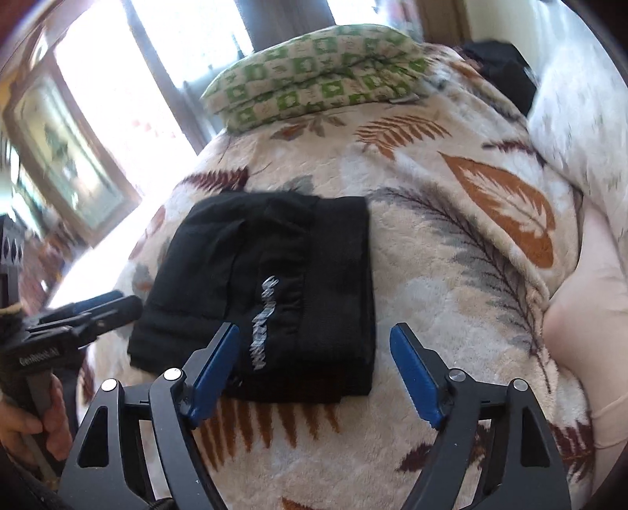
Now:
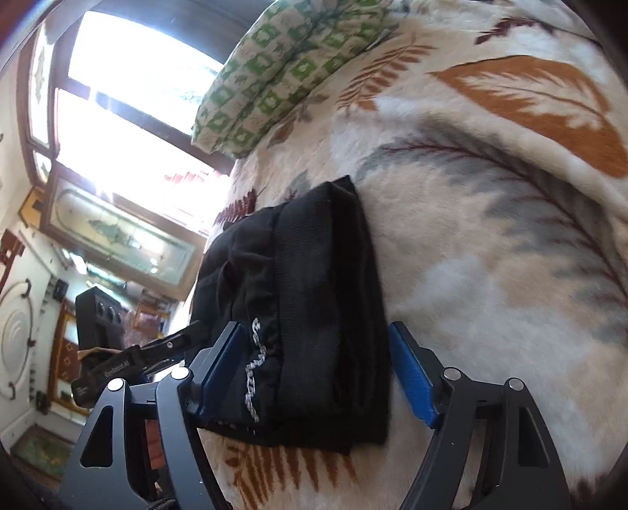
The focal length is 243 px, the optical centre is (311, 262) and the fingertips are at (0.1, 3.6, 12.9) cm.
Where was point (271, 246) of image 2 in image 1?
[308, 223]
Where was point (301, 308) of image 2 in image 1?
[331, 276]
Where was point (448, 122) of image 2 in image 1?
[445, 196]
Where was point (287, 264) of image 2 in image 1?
[322, 241]
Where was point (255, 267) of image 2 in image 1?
[288, 234]
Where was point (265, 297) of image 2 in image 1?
[296, 260]
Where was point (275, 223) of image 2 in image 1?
[314, 207]
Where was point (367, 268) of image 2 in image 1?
[369, 267]
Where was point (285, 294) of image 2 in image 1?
[316, 263]
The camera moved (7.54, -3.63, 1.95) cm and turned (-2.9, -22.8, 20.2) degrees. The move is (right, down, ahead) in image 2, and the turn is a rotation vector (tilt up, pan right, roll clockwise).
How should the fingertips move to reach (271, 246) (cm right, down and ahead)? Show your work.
Same point in image 1: (308, 223)
Lens distortion: small
Without the rotation = (308, 223) rotated by (2.9, 22.8, -20.2) degrees = (391, 193)
Disparity in x = 391 - 271 = 120 px
Pixels from centre = 391 - 311 = 80 px
Depth = (focal length * move right - pixels from centre * move ahead) / disparity = (243 * 7.54 - 80 * 1.95) / 120 = (1832.22 - 156) / 120 = 1676.22 / 120 = 14.0 cm
Right of the camera = (x - centre x) * depth / focal length = (271 - 311) * 14.0 / 243 = -2.3 cm
Down from the camera = (y - centre y) * depth / focal length = (246 - 262) * 14.0 / 243 = -0.9 cm
Offset = (right, down, depth) - fingertips = (-2.3, -0.9, 14.0) - (0.1, 3.6, 12.9) = (-2.4, -4.5, 1.1) cm
Would closing now pinch that exact spot? no
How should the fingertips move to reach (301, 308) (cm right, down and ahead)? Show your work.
Same point in image 1: (331, 276)
Lens distortion: small
Without the rotation = (331, 276) rotated by (2.9, 22.8, -20.2) degrees = (437, 238)
Disparity in x = 437 - 301 = 136 px
Pixels from centre = 437 - 311 = 126 px
Depth = (focal length * move right - pixels from centre * move ahead) / disparity = (243 * 7.54 - 126 * 1.95) / 136 = (1832.22 - 245.7) / 136 = 1586.52 / 136 = 11.7 cm
Right of the camera = (x - centre x) * depth / focal length = (301 - 311) * 11.7 / 243 = -0.5 cm
Down from the camera = (y - centre y) * depth / focal length = (308 - 262) * 11.7 / 243 = 2.2 cm
Offset = (right, down, depth) - fingertips = (-0.5, 2.2, 11.7) - (0.1, 3.6, 12.9) = (-0.6, -1.4, -1.2) cm
Would closing now pinch that exact spot? maybe
